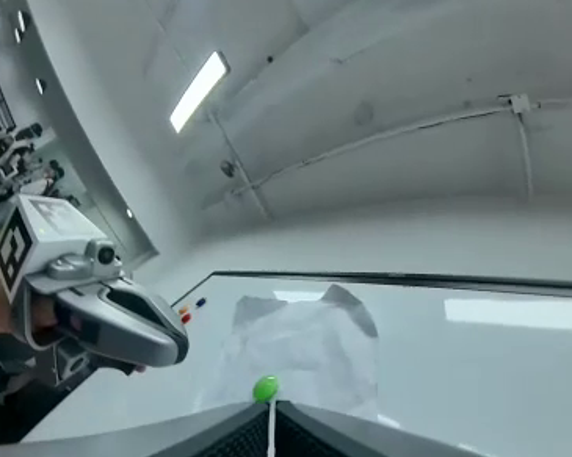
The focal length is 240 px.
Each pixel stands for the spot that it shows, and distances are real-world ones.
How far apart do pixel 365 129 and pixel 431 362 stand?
1871 mm

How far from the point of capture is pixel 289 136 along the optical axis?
7.216ft

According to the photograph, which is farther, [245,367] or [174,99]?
[174,99]

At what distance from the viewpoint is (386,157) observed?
1584 mm

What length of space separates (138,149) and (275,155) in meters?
2.397

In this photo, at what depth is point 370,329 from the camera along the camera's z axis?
0.695ft

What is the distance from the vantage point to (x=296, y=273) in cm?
43.2

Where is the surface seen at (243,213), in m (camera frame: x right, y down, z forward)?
(-0.540, -0.200, 3.061)

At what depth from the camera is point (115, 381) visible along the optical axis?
356mm

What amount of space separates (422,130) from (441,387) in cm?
158.9

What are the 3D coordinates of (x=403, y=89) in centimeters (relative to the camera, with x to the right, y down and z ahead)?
(75.8, -94.2, 144.7)

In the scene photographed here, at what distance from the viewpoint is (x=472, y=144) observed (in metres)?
1.184

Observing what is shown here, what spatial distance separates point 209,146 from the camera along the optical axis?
2.933 meters

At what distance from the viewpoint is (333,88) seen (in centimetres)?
176.1

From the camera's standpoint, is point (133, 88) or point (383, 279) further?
point (133, 88)

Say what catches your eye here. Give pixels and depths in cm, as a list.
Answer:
- green magnet [265,392]: 18.9 cm

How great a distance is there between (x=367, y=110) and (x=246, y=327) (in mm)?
1818

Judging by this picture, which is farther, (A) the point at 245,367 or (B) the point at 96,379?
(B) the point at 96,379
